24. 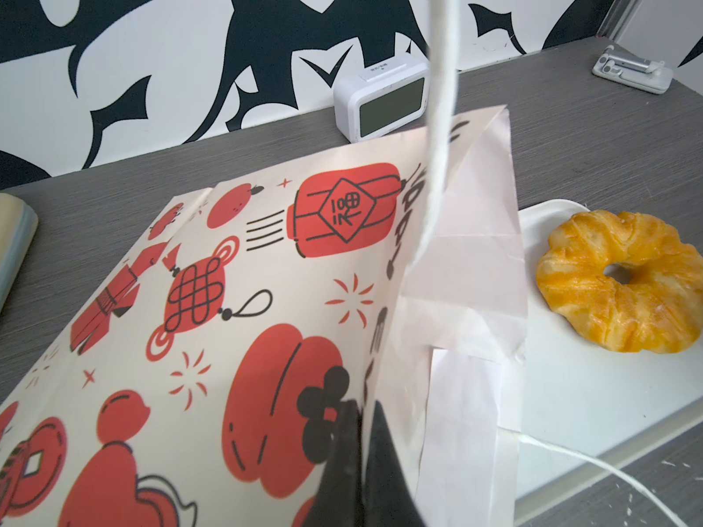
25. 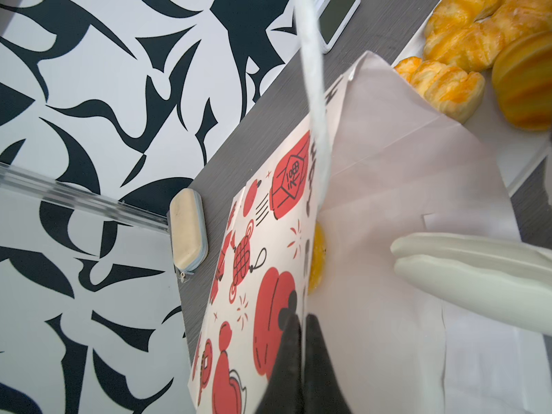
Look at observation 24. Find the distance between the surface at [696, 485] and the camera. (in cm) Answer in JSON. {"estimate_cm": 22.4}
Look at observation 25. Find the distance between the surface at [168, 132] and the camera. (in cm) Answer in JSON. {"estimate_cm": 58.2}
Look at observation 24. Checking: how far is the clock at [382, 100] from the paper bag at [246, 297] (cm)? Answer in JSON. {"estimate_cm": 32.4}
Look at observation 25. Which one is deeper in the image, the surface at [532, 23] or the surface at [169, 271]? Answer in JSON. {"estimate": "surface at [169, 271]"}
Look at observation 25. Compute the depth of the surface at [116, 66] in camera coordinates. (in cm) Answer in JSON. {"estimate_cm": 47.4}
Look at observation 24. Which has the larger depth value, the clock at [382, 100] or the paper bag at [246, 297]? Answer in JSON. {"estimate": "clock"}
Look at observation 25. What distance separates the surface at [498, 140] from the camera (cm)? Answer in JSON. {"estimate_cm": 22.6}
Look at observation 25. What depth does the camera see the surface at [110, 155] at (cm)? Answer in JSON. {"estimate_cm": 56.6}
